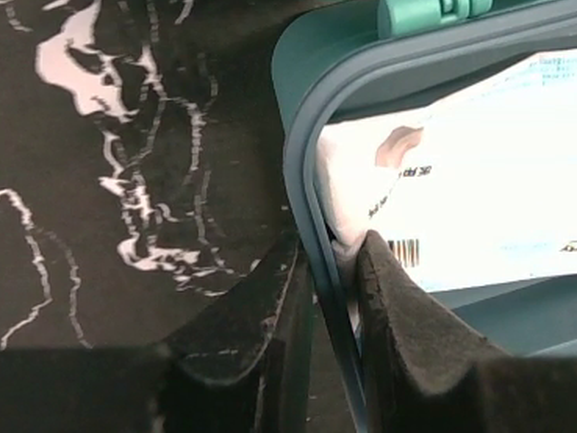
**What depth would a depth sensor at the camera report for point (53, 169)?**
9.5 inches

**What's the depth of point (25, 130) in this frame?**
9.3 inches

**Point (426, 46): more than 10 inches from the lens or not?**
no

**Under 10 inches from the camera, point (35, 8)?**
yes

